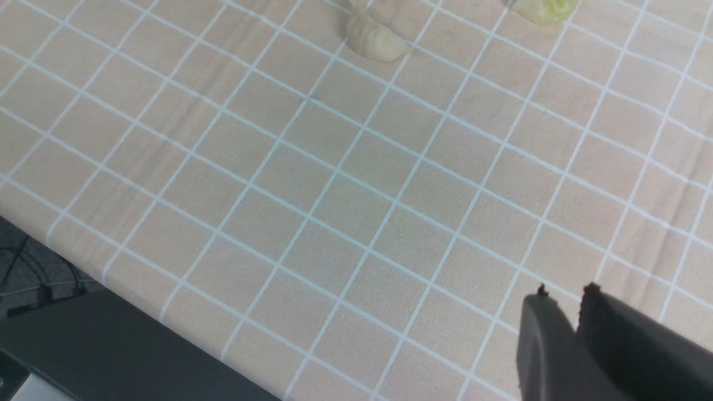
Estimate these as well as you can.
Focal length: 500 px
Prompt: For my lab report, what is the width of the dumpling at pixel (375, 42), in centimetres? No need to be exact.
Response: It's about 3cm across.

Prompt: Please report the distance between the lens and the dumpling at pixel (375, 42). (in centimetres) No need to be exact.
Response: The camera is 39cm from the dumpling at pixel (375, 42).

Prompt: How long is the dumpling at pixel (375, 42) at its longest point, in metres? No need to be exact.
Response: I'd say 0.05m.

